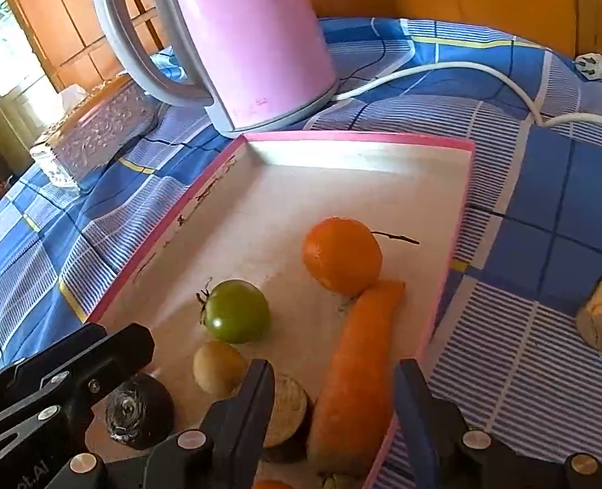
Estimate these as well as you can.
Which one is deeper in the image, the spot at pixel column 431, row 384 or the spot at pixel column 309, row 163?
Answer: The spot at pixel column 309, row 163.
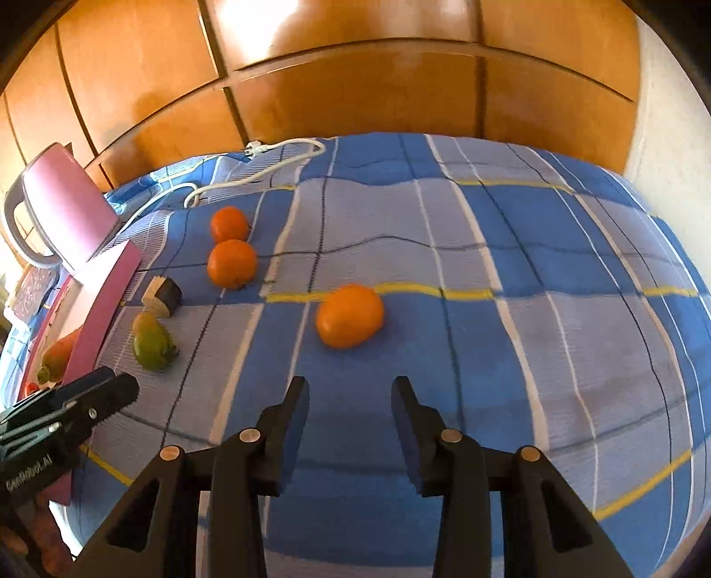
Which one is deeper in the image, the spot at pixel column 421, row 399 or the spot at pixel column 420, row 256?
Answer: The spot at pixel column 420, row 256.
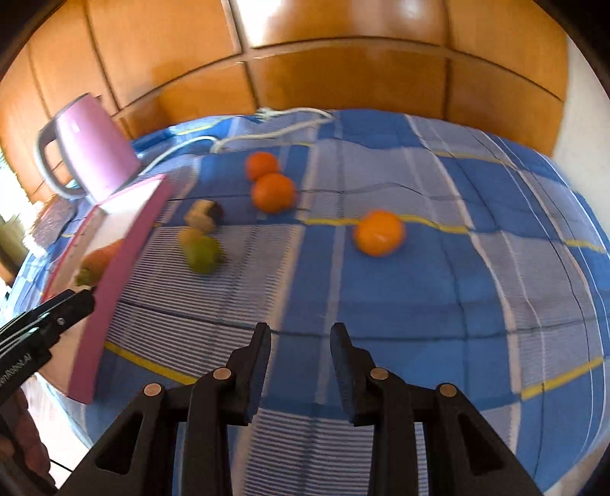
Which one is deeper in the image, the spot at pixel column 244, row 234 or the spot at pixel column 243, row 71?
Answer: The spot at pixel column 243, row 71.
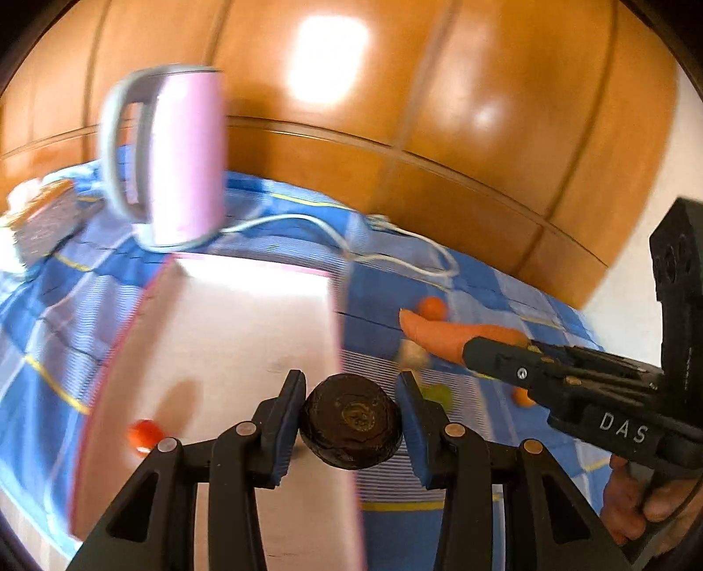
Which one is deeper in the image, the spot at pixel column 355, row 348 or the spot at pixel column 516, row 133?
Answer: The spot at pixel column 516, row 133.
